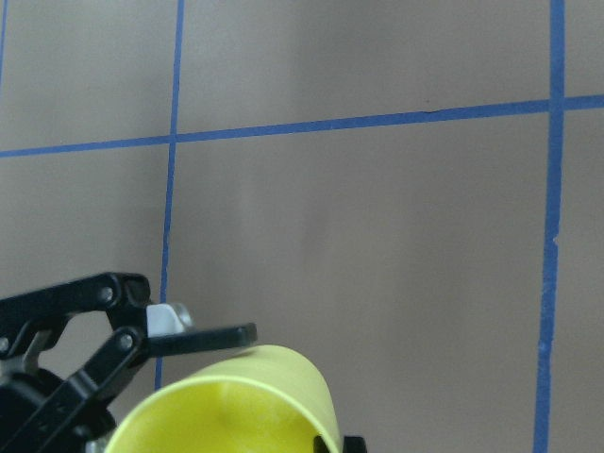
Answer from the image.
**Question:** Which one is more in the foreground, point (x=109, y=167) or point (x=564, y=31)?
**Answer:** Point (x=564, y=31)

**Question:** Measure point (x=48, y=250) to point (x=564, y=31), straight line. (Unit: inches) A rough figure will do. Write numbers in words.
**Answer:** Twenty-seven inches

**Question:** Tell me: point (x=106, y=47) or point (x=547, y=128), which is nearer the camera?
**Answer:** Point (x=547, y=128)

**Question:** From the camera, how far is point (x=456, y=43)? (Unit: inches) A rough figure will do. Write numbers in words.
**Answer:** Fifteen inches

